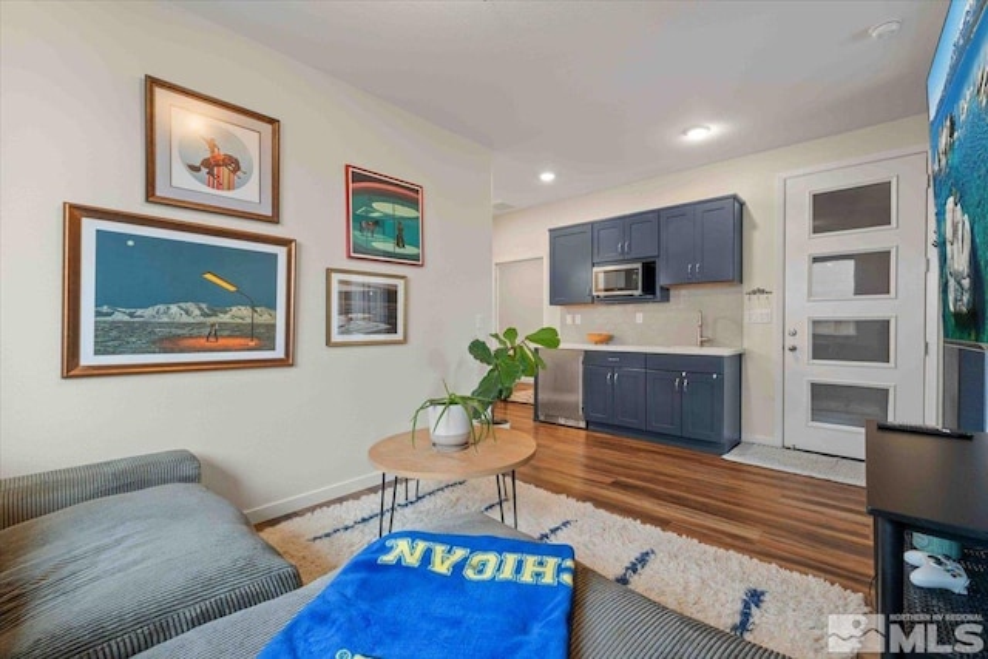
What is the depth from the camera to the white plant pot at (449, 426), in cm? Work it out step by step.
Edges: (450, 404), (450, 448)
Actual size parallel to the image plane ≈ 20.6 cm
Size in pixels = 448 − 404 = 44 px
Focal length ≈ 430 px
Depth = focal length × actual size ÷ size in pixels = 430 × 20.6 ÷ 44 = 201.3 cm
